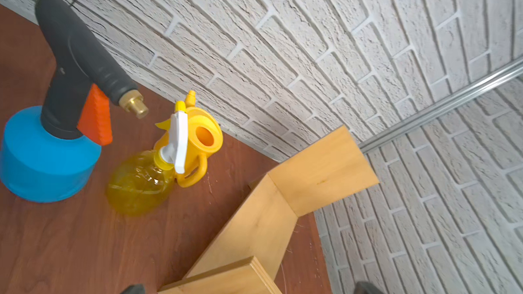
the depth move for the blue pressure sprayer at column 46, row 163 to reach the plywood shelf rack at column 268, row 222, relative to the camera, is farther
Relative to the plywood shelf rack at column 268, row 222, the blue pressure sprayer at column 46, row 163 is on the left in the image.
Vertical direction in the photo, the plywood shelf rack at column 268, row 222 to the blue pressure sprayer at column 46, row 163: up.
